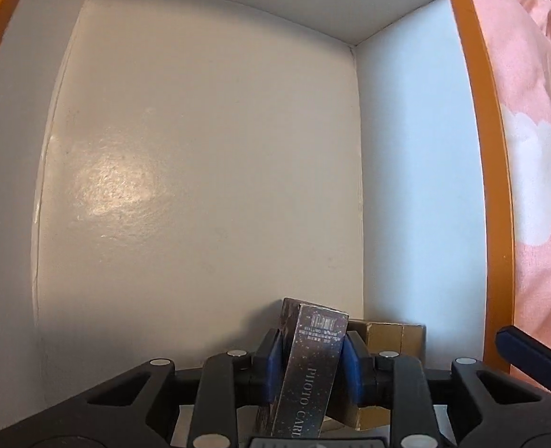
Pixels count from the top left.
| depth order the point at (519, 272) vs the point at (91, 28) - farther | the point at (519, 272) |
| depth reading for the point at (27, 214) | 0.145 meters |
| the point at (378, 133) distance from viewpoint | 0.243 meters |
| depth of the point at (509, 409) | 0.054 meters |
